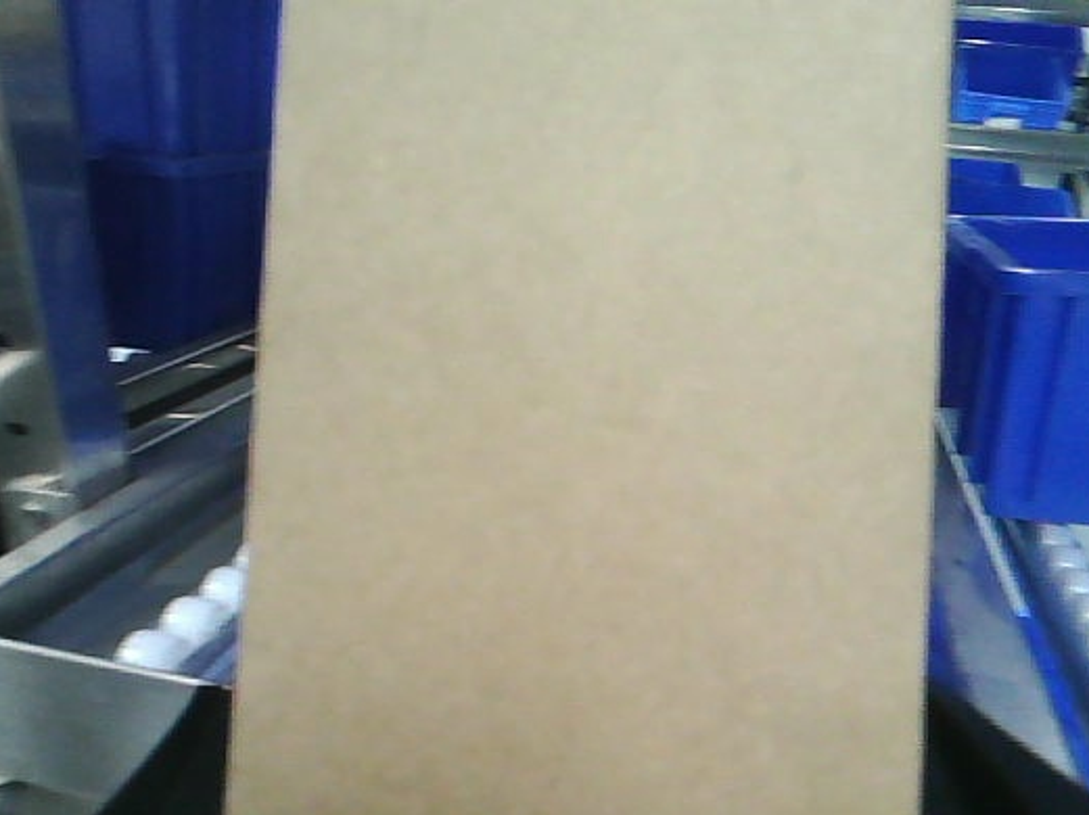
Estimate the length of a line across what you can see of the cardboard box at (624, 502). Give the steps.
Physical size ≈ 5.5 cm
Edges: (249, 488), (928, 515)
Size in the image = √((928 − 249)² + (515 − 488)²) = 680 px
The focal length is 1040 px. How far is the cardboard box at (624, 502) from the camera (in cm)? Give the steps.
Depth = focal length × physical size / size in the image = 1040 × 5.5 / 680 = 8.4 cm
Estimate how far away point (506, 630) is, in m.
0.085
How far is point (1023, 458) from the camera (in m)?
0.687
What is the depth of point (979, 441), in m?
0.706
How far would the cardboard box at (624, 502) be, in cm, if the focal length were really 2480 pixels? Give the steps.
Depth = focal length × physical size / size in the image = 2480 × 5.5 / 680 = 20.1 cm
